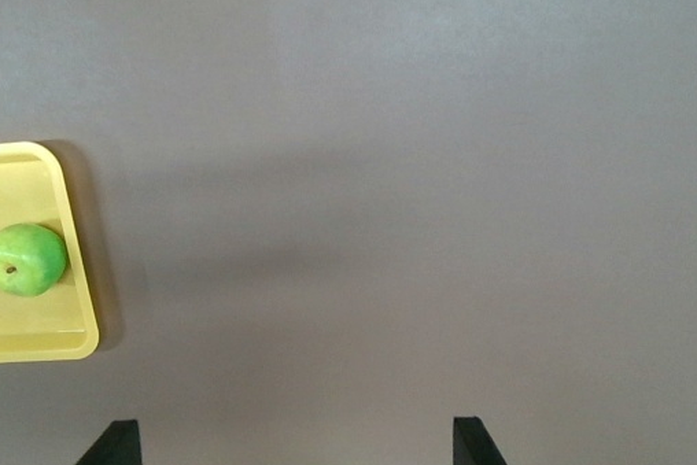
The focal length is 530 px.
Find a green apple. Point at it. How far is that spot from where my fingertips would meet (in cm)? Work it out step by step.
Where the fingertips would meet: pixel (297, 428), depth ~ 16.4 cm
Green apple: pixel (25, 257), depth ~ 56.4 cm
Ahead = object depth - fingertip depth = 56.4 - 16.4 = 40.0 cm
Right of the fingertips ~ -31.7 cm
Down from the fingertips ~ -3.6 cm
Straight-line distance = sqrt(ahead**2 + right**2 + down**2) = sqrt(40.0**2 + (-31.7)**2 + (-3.6)**2) = 51.2 cm
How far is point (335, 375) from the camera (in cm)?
65.6
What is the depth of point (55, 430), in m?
0.713
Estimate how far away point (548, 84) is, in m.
0.542
